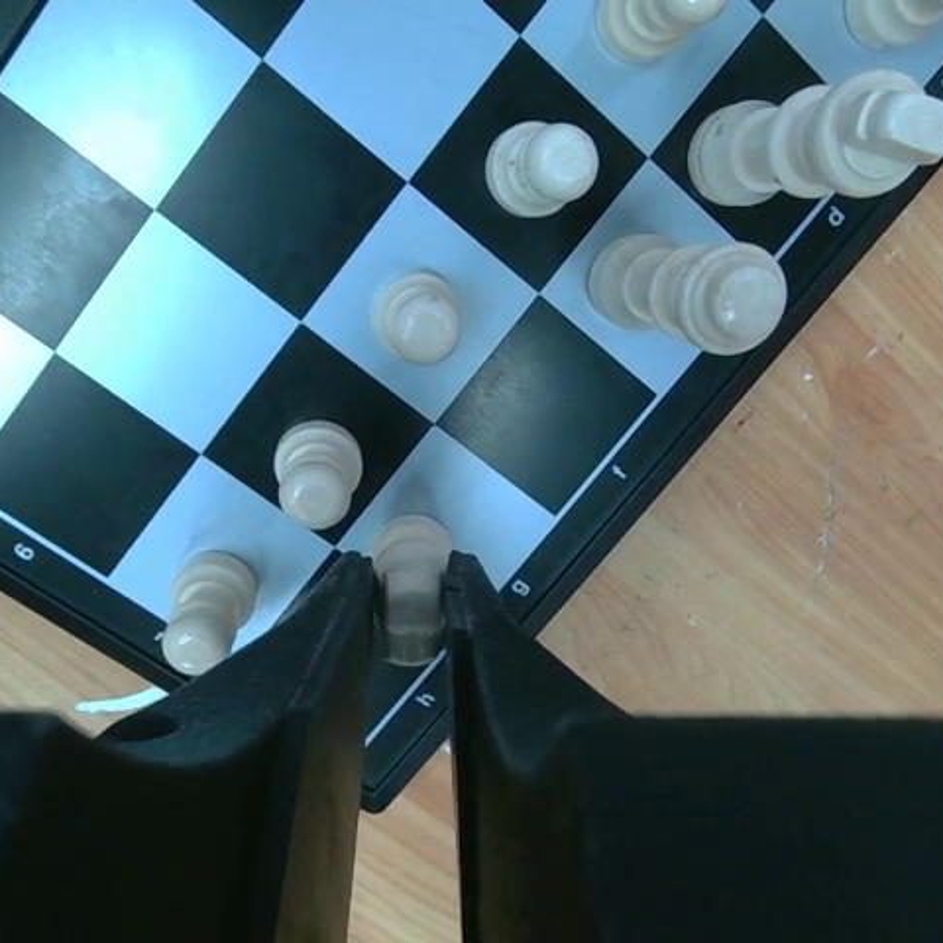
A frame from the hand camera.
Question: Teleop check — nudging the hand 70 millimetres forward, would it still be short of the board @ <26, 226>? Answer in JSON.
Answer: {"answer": false}

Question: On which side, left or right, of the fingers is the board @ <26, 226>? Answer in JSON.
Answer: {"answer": "left"}

